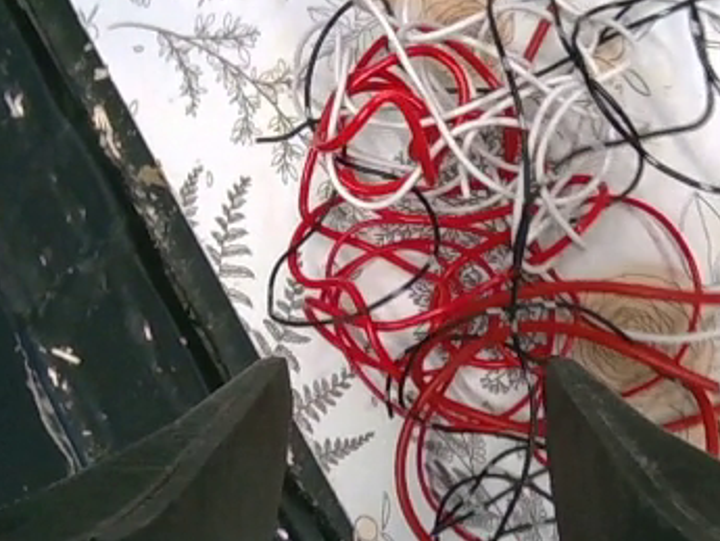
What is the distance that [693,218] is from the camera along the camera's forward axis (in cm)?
22.1

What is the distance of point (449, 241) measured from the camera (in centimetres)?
25.0

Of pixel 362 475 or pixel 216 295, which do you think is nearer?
pixel 362 475

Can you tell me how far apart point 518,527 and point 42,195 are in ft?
0.712

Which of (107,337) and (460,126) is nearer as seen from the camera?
(460,126)

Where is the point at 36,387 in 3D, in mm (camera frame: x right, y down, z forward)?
(-123, 45, 321)

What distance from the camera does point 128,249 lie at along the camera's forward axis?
310 millimetres

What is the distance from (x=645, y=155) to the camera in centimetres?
22.7

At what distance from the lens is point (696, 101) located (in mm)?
222

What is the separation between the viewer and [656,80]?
226mm

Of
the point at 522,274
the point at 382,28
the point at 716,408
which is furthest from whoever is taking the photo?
the point at 382,28

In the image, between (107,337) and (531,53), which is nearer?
(531,53)

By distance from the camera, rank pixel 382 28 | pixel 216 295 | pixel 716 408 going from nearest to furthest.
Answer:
pixel 716 408 < pixel 382 28 < pixel 216 295

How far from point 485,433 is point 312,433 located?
6.1 cm

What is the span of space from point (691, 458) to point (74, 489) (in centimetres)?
6.9

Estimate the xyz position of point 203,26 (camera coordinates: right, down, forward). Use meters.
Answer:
(-0.054, -0.085, 0.292)

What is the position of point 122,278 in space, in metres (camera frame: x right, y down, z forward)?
(-0.087, 0.003, 0.310)

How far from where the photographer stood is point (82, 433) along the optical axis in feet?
1.026

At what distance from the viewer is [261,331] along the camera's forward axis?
0.279 meters

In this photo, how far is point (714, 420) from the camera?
211 mm

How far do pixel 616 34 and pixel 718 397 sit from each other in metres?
0.107

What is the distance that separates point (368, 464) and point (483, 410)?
0.140 ft
